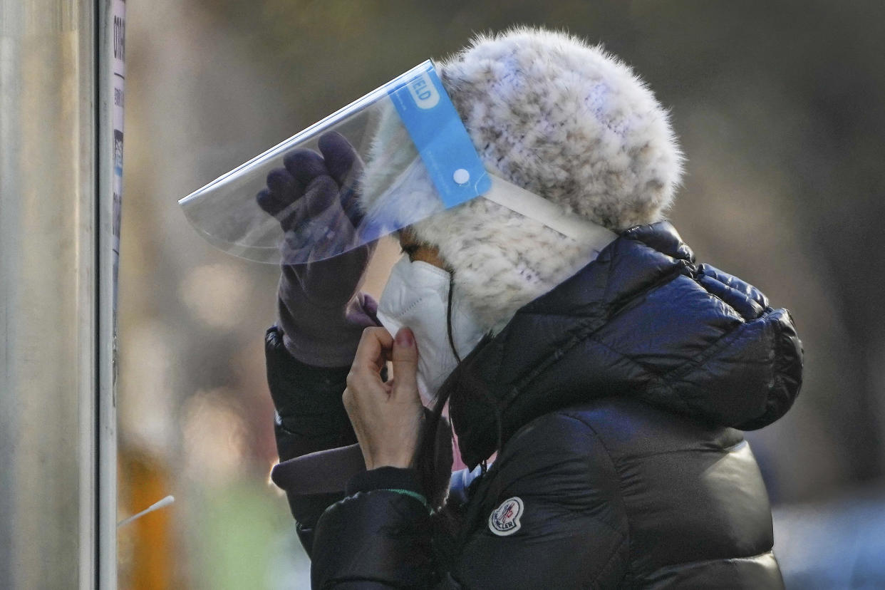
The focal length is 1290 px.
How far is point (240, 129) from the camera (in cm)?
136.3
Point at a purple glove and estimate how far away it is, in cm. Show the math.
Position in the image: (328, 281)
Edge pixels: (319, 139), (326, 365)
Apparent size = √((326 - 319)² + (365 - 139)²) = 226 px
True size ≈ 23.4 cm
Distance = focal length × true size / apparent size = 1290 × 23.4 / 226 = 133.6 cm
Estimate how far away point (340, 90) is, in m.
1.37
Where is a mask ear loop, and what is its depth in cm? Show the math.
Position in the image: (457, 358)
Edge pixels: (447, 269), (487, 469)
Apparent size = √((487 - 447)² + (469 - 269)²) = 204 px
True size ≈ 17.9 cm
Distance = focal length × true size / apparent size = 1290 × 17.9 / 204 = 113.2 cm
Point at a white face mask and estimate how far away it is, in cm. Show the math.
Position in the image: (427, 321)
Edge pixels: (402, 256), (449, 373)
Apparent size = √((449 - 402)² + (373 - 256)²) = 126 px
True size ≈ 11.1 cm
Distance = focal length × true size / apparent size = 1290 × 11.1 / 126 = 113.6 cm
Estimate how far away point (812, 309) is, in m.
1.42
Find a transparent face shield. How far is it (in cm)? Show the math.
Position in the image: (363, 180)
Edge pixels: (182, 205), (607, 230)
Apparent size = √((607 - 182)² + (230 - 205)²) = 426 px
True size ≈ 38.8 cm
Distance = focal length × true size / apparent size = 1290 × 38.8 / 426 = 117.5 cm
